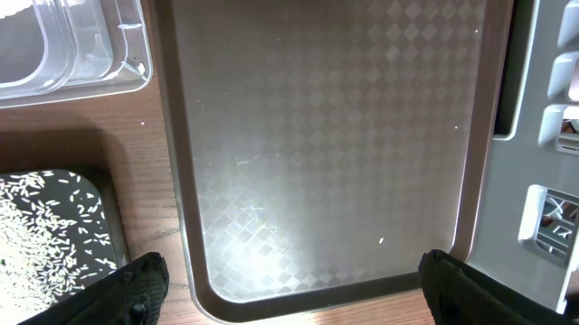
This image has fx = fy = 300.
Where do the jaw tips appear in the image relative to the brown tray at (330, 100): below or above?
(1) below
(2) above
1
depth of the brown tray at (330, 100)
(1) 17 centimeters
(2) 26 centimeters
2
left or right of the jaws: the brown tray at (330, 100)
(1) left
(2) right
2
